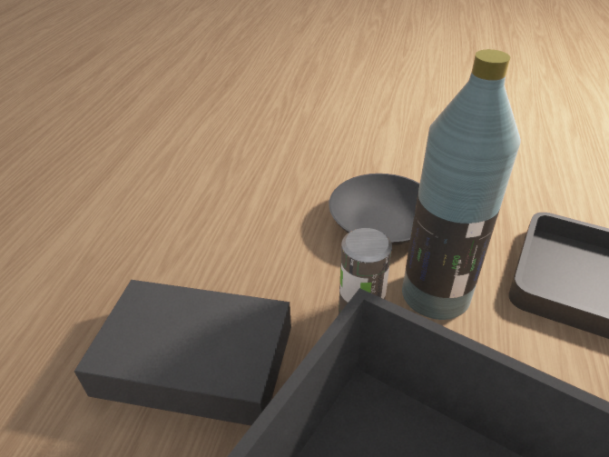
nearer of the bottle at (461,191) and the tray at (589,278): the bottle
camera-to-bowl at (377,204) distance: 78.8 centimeters
distance from camera to pixel (119,322): 56.0 centimeters
distance from camera to the box at (189,352): 52.9 centimeters
the tray at (589,278) ↔ pixel (358,55) distance: 79.1 centimeters
